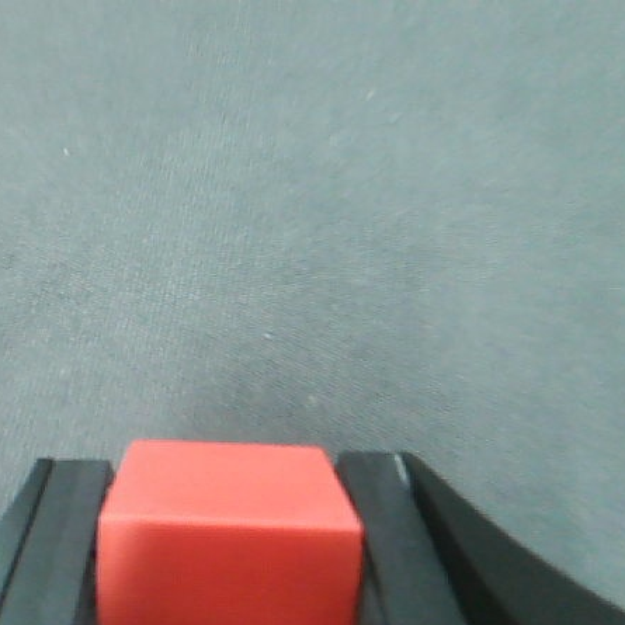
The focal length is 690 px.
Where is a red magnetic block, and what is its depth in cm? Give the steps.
Pixel: (231, 544)
Edges: (97, 556), (361, 556)
Size in pixels = 361 - 97 = 264 px
Real size ≈ 3.3 cm
Distance = focal length · real size / size in pixels = 690 · 3.3 / 264 = 8.6 cm
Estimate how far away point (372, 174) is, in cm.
32.1
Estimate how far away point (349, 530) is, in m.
0.087
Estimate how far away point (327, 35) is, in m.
0.362
